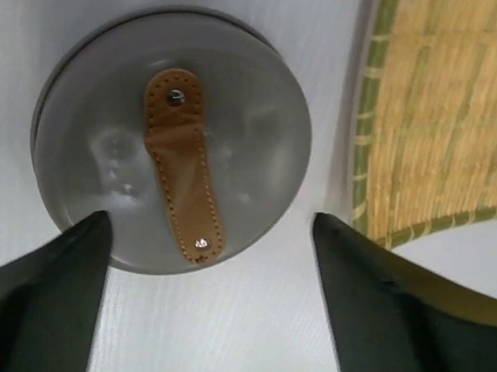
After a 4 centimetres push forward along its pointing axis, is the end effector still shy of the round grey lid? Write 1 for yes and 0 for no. 0
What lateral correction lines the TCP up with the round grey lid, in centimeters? Left 4.2 centimetres.
